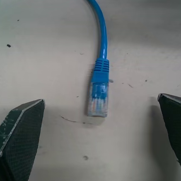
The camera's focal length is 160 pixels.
The plug located at [98, 98] appears at a camera distance of 0.100 m.
The camera sees the surface at [78, 63] at a depth of 0.116 m.
The distance from the camera to the surface at [118, 178] comes out to 0.088 m.
The surface at [102, 126] and the surface at [63, 71] are 0.046 m apart.
In this image, the depth of the surface at [137, 179] is roughly 0.088 m.
The surface at [125, 26] has a depth from the camera of 0.129 m.
The depth of the surface at [102, 126] is 0.100 m.
